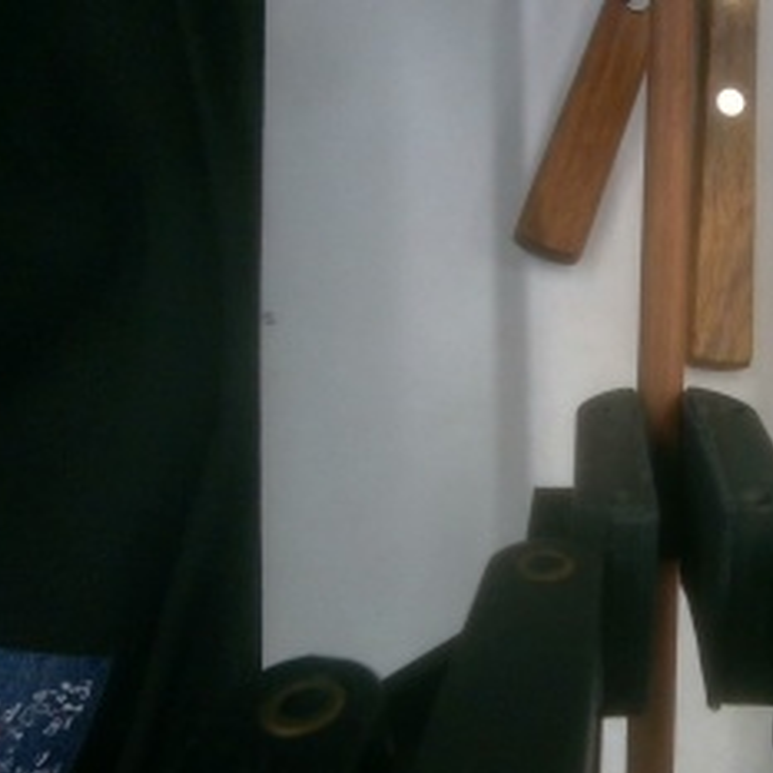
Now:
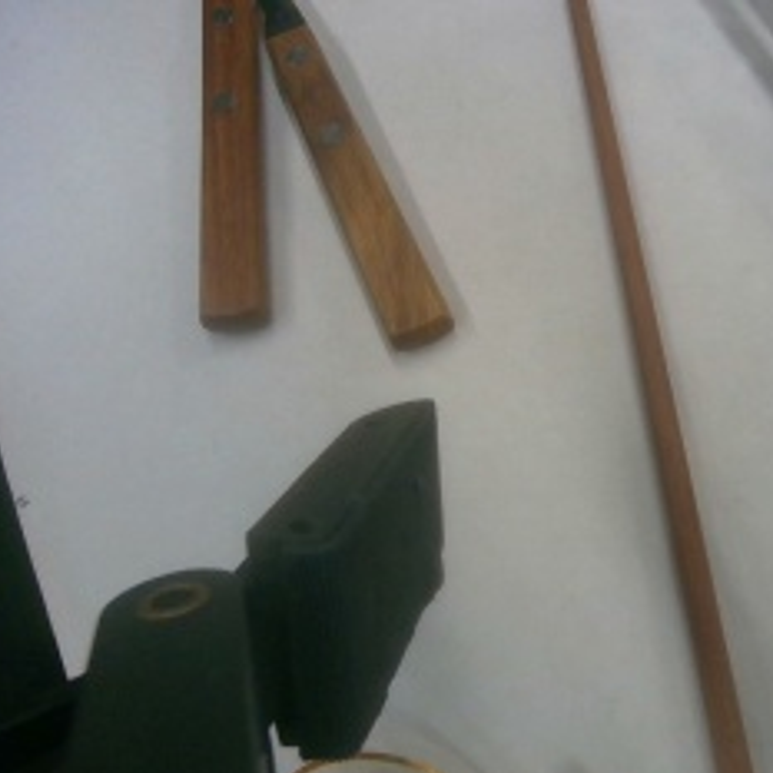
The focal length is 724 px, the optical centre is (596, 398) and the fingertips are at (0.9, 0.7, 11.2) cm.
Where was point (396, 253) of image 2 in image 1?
[735, 274]
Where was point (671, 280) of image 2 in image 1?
out of view
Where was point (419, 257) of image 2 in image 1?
[752, 286]
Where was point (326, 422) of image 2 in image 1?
[586, 391]
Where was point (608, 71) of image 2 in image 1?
out of view
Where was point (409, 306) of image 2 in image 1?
[723, 337]
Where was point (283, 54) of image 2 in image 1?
out of view
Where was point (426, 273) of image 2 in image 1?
[752, 308]
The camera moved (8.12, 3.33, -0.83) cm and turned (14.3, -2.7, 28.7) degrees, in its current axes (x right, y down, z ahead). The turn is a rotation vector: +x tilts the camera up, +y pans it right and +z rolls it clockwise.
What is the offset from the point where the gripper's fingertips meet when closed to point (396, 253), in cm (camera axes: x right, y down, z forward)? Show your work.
Same point in image 1: (735, 274)
Lens distortion: small
Corrected for the turn = (735, 274) rotated by (-14.3, 2.7, -28.7) degrees = (734, 389)
Parallax in x = 734 - 396 = 338 px
Pixels from centre = 734 - 596 = 138 px
Depth = (focal length * move right - pixels from centre * move ahead) / parallax = (724 * 8.12 - 138 * (-0.83)) / 338 = (5878.88 - (-114.54)) / 338 = 5993.42 / 338 = 17.7 cm
Right of the camera = (x - centre x) * depth / focal length = (396 - 596) * 17.7 / 724 = -4.9 cm
Down from the camera = (y - centre y) * depth / focal length = (253 - 398) * 17.7 / 724 = -3.5 cm
Offset = (right, down, depth) - fingertips = (-4.9, -3.5, 17.7) - (0.9, 0.7, 11.2) = (-5.8, -4.2, 6.5) cm
If I closed now, would that point be between the fingertips? no
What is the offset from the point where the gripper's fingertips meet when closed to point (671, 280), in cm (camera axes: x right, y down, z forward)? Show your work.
Same point in image 1: out of view, so can't triangulate
Estimated depth ~ 18.4 cm
Right of the camera = (x - centre x) * depth / focal length = (671 - 596) * 18.4 / 724 = 1.9 cm
Down from the camera = (y - centre y) * depth / focal length = (280 - 398) * 18.4 / 724 = -3.0 cm
Offset = (right, down, depth) - fingertips = (1.9, -3.0, 18.4) - (0.9, 0.7, 11.2) = (1.0, -3.7, 7.2) cm
If I closed now, would that point be between the fingertips? no
